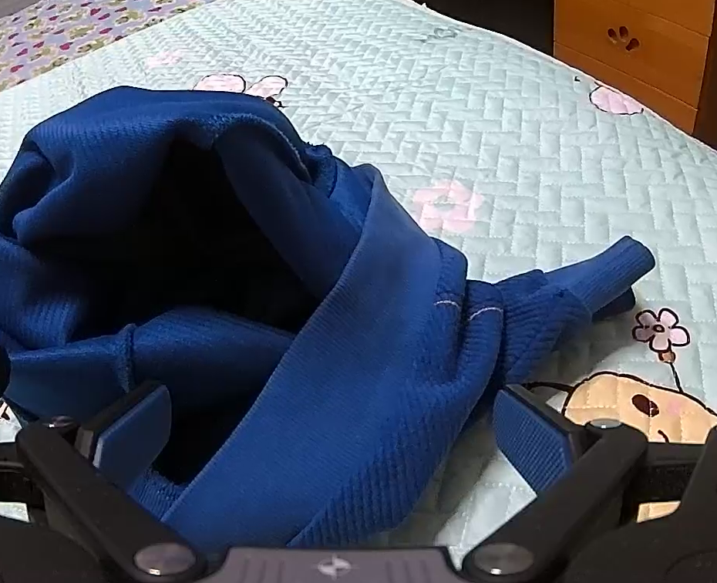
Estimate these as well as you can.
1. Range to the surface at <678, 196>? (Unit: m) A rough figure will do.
Close to 0.34 m.
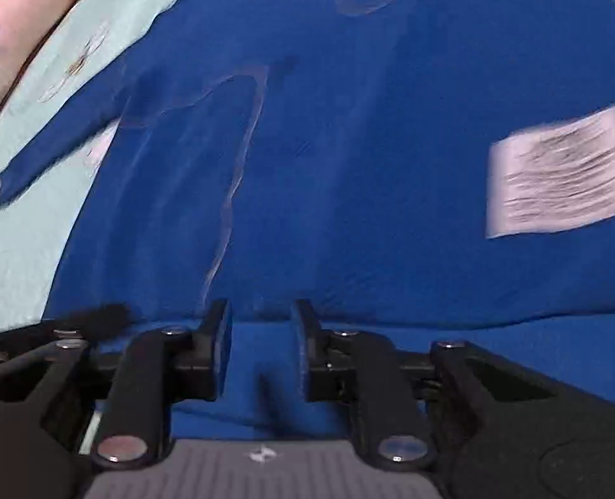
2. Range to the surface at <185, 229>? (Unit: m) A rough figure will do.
Close to 0.27 m.
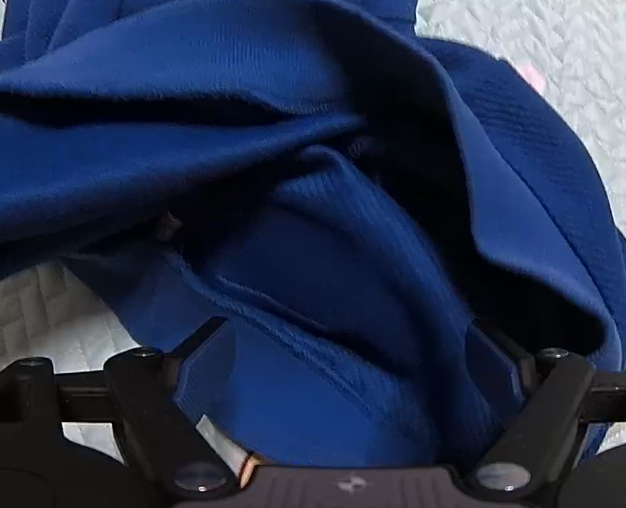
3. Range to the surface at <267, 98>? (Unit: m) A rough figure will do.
Close to 0.18 m.
